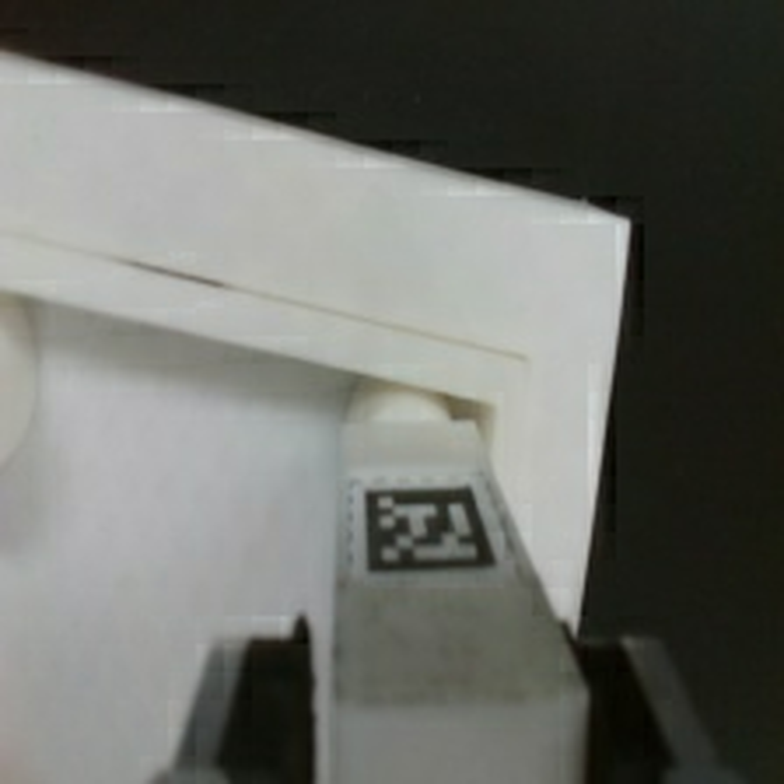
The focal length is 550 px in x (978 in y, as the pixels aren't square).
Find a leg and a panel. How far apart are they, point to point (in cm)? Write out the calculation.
Leg: pixel (435, 579), depth ≈ 7.4 cm
Panel: pixel (246, 316), depth ≈ 12.3 cm
Difference in the image plane ≈ 4.5 cm
Depth difference = 12.3 - 7.4 = 4.9 cm
Distance = sqrt(difference in the image plane^2 + depth difference^2) = sqrt(4.5^2 + 4.9^2) = 6.7 cm
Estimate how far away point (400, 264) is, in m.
0.12
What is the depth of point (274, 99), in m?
0.14
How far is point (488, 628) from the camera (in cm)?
6.7
